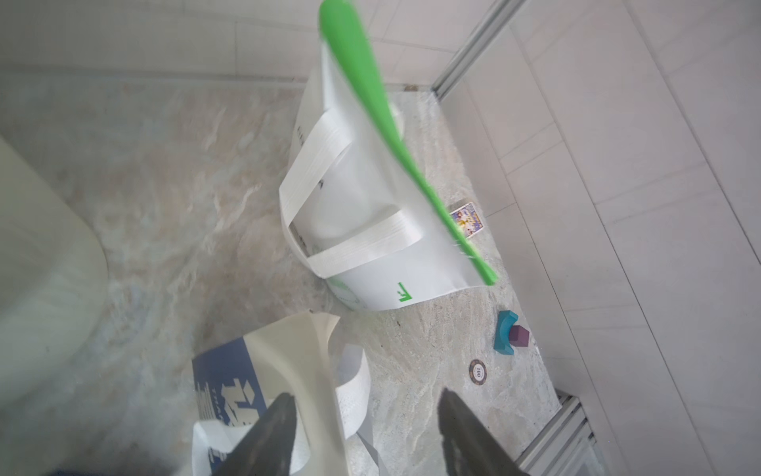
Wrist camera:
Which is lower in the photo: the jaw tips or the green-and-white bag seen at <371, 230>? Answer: the jaw tips
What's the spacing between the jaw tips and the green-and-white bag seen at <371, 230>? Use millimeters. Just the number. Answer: 140
